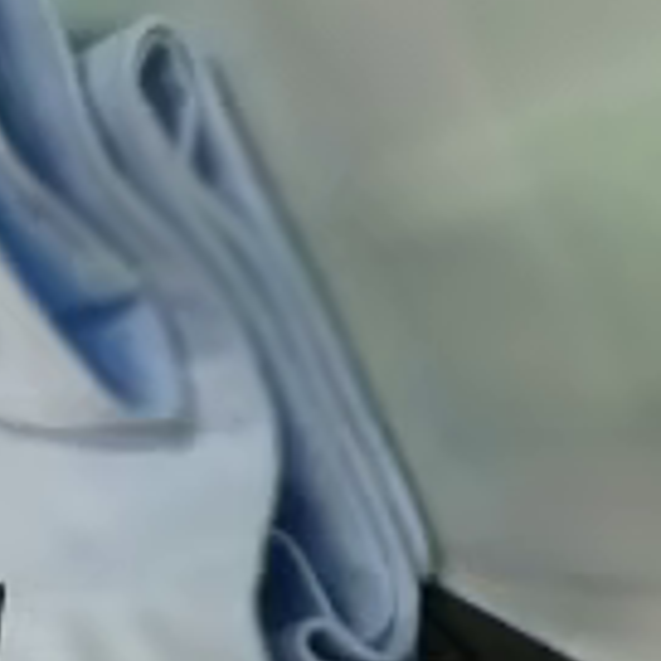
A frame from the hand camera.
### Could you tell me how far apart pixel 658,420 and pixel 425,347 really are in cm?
~3.3cm.

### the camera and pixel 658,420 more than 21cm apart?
No.

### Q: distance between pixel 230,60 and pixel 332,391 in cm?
~5.0cm.

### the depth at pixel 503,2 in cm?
~13.6cm.

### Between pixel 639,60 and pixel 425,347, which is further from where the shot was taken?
Pixel 425,347.

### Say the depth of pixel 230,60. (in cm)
~15.8cm.

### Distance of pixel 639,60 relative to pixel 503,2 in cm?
~1.7cm.

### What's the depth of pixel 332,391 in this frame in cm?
~17.0cm.

